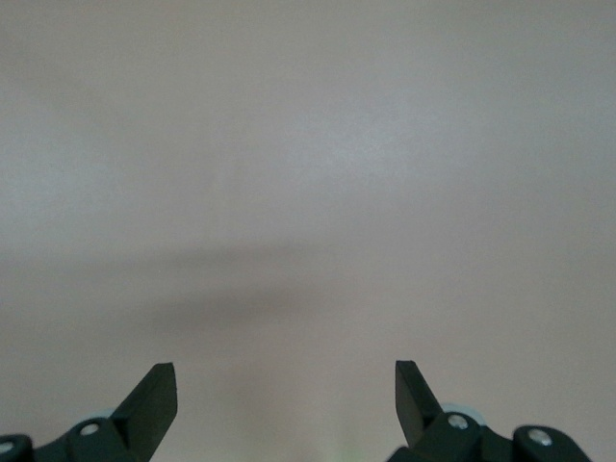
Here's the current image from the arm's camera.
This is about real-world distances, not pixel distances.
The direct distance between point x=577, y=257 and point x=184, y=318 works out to 70.6 cm.
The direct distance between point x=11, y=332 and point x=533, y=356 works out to 95.4 cm.
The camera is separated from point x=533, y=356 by 67.3 cm.
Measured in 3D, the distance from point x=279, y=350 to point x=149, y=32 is 59.0 cm.
